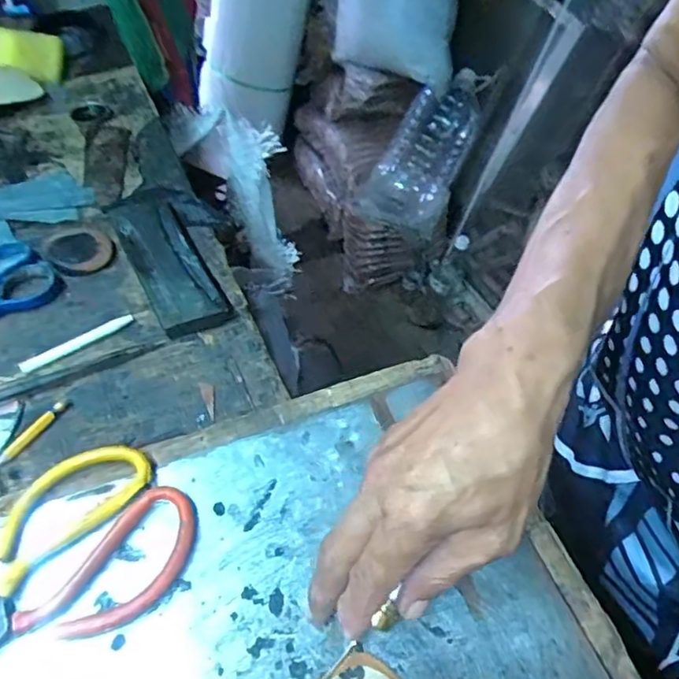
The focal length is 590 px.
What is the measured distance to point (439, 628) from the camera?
316 mm

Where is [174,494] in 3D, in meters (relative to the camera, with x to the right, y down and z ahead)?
(-0.096, 0.090, 0.345)

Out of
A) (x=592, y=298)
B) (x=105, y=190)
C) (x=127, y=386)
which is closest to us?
(x=592, y=298)

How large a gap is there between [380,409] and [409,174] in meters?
1.267

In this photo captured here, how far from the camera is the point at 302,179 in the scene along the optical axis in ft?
6.149

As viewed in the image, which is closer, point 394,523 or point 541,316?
point 394,523

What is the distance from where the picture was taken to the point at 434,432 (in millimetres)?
272

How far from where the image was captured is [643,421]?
1.032 ft

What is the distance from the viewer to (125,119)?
659mm

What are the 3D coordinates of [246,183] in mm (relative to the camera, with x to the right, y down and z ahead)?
(-139, -231, 880)

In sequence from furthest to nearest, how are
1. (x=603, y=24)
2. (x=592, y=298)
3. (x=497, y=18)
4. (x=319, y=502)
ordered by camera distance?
1. (x=497, y=18)
2. (x=603, y=24)
3. (x=319, y=502)
4. (x=592, y=298)

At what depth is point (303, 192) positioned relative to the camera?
1.878 meters

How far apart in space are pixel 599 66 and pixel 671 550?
1.683 metres

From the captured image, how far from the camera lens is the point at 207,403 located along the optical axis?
1.387ft

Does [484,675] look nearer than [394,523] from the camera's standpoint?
No

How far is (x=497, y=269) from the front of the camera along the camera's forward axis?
1.658 m

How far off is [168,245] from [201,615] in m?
0.308

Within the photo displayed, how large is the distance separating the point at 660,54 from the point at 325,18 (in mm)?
1595

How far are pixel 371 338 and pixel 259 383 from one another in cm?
116.5

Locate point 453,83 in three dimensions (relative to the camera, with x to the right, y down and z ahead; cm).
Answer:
(30.0, -67.4, 156.3)

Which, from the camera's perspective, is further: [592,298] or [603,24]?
[603,24]

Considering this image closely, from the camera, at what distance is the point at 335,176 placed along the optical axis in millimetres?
1818

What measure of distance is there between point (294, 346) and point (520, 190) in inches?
34.16
